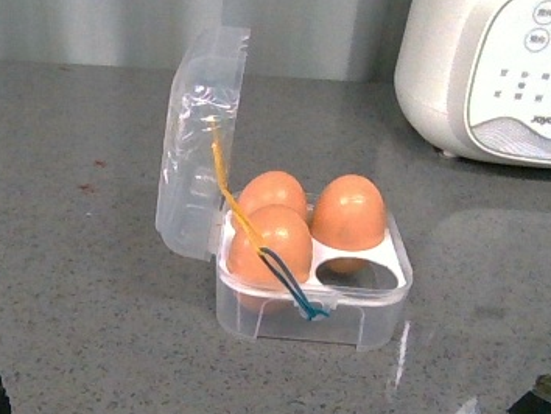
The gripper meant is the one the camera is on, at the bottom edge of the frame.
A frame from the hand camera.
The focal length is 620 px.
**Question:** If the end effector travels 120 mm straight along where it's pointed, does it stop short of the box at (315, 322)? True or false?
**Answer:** True.

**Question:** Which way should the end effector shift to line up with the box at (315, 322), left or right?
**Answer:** right

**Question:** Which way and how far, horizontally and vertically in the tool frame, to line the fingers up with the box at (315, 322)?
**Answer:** Right 46 mm, then down 111 mm.

